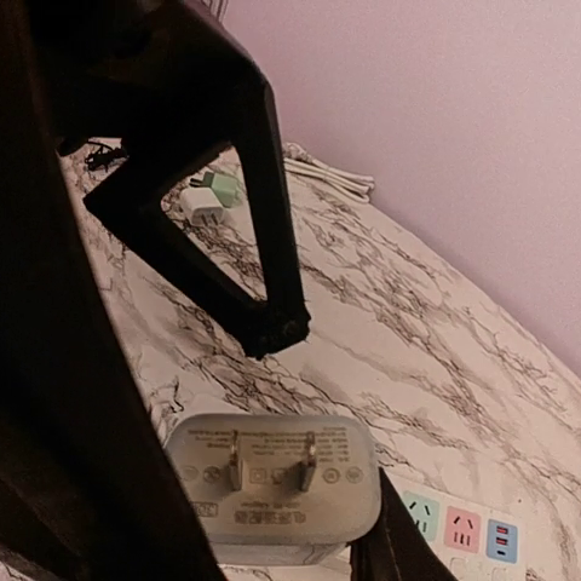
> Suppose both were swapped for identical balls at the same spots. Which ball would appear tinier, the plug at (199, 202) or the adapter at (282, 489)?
the plug
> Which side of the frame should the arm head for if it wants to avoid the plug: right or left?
right
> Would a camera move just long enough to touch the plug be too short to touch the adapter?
no
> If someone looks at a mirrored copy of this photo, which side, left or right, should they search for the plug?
right
